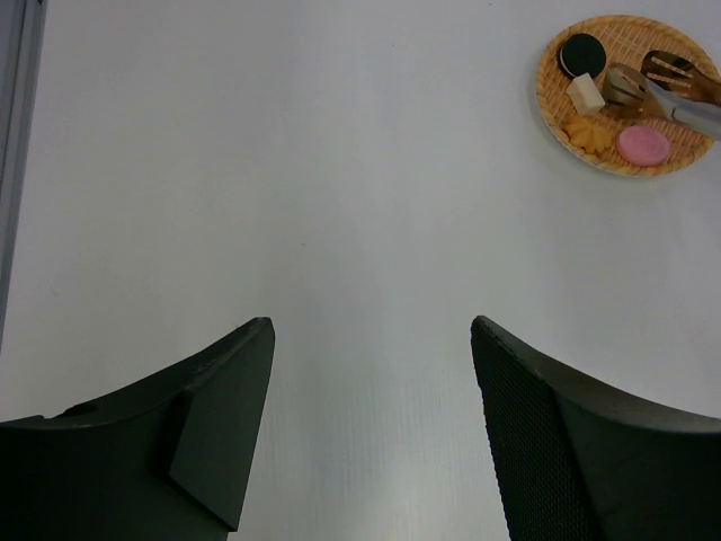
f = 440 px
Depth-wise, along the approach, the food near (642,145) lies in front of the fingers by ten inches.
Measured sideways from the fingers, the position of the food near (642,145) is ten inches right.
